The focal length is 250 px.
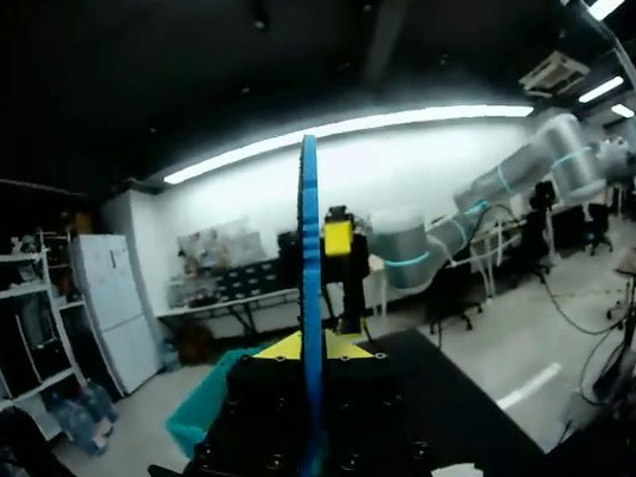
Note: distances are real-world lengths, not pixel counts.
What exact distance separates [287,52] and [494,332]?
3.525 meters

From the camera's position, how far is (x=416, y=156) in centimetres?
311.9

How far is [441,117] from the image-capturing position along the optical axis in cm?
286.3

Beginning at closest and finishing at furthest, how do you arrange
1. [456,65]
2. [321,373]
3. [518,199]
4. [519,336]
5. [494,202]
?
1. [321,373]
2. [494,202]
3. [519,336]
4. [456,65]
5. [518,199]

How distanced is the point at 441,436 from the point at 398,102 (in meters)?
3.420

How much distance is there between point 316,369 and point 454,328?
2.533 meters

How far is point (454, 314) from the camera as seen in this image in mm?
2294

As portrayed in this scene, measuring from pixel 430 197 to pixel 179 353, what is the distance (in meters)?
3.948

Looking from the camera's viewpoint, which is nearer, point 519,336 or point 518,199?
point 519,336

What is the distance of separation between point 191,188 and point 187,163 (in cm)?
71.7

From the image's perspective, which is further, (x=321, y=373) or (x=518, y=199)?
(x=518, y=199)

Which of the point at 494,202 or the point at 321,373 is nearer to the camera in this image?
the point at 321,373

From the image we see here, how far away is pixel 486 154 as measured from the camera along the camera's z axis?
3.046 m

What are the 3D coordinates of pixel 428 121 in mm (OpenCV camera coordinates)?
(1610, -1716, 3119)

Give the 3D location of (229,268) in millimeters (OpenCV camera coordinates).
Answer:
(-1086, 363, 2915)

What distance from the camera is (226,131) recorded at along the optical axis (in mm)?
2932

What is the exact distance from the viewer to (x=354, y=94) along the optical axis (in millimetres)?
2845

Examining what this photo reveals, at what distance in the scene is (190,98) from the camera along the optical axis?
2.513 m

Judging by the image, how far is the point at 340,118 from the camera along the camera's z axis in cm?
263.6

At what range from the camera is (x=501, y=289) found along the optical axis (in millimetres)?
2448

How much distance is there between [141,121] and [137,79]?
0.850 metres

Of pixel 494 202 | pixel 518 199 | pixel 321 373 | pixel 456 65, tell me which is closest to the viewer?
pixel 321 373

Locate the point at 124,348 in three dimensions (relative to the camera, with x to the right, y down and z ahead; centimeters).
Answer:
(-227.0, 129.8, 207.6)
